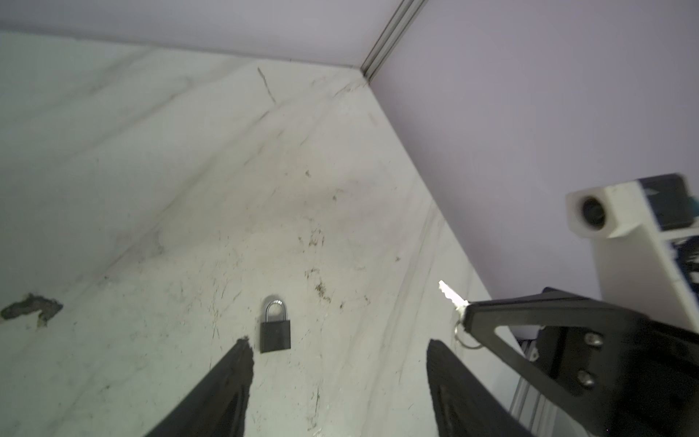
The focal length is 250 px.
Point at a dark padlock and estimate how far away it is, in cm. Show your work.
Location: (275, 331)
Edge pixels: (260, 326), (290, 325)
Span in pixels = sqrt((290 - 260)**2 + (326 - 325)**2) = 30 px
True span ~ 3.1 cm
Distance = focal length * true span / span in pixels = 250 * 3.1 / 30 = 25.8 cm
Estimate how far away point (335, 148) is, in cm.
44.9
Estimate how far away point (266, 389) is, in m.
0.25
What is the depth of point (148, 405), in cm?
20.5
